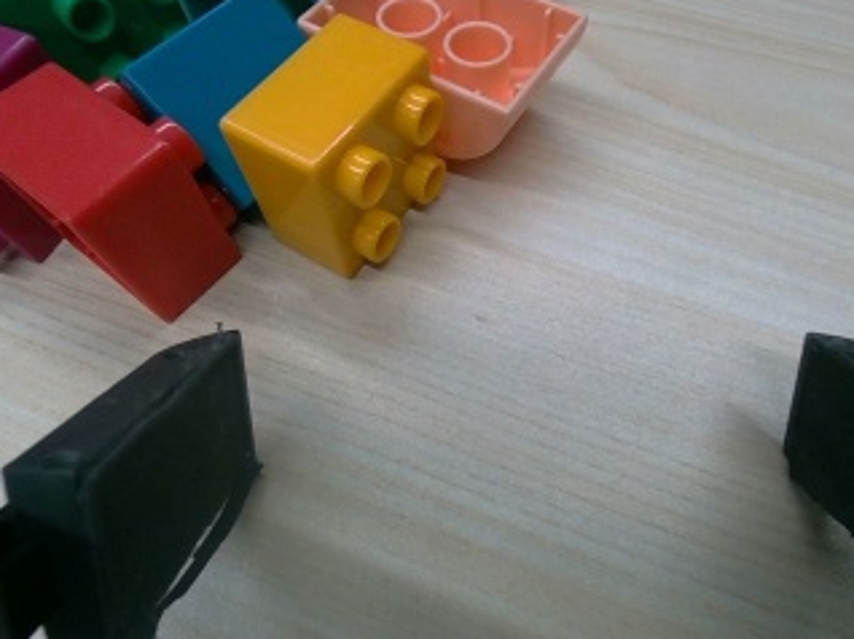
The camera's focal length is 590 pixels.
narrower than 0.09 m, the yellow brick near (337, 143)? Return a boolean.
True
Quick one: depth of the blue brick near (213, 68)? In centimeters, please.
~10.2 cm
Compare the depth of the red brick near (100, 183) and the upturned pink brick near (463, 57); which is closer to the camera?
The red brick
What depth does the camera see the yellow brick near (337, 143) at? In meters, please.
~0.088 m
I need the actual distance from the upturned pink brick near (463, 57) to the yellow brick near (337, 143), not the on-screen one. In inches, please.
~1.7 in
